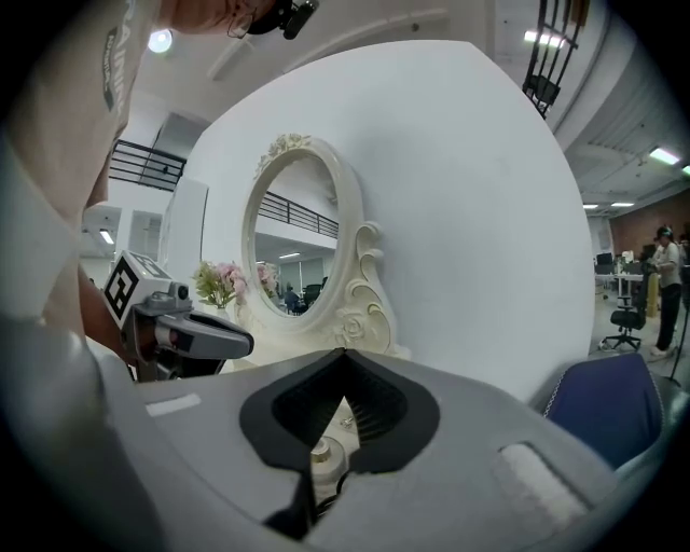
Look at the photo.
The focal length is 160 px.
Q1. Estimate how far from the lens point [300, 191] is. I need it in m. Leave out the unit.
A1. 0.519

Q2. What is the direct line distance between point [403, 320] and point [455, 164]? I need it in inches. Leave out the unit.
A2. 15.5

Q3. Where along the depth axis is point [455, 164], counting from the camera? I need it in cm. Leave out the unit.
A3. 30.5

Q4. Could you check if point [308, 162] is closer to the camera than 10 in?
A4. No.

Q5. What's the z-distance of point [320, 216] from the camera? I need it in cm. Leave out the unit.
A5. 46.9

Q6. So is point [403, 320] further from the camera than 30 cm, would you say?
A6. Yes.

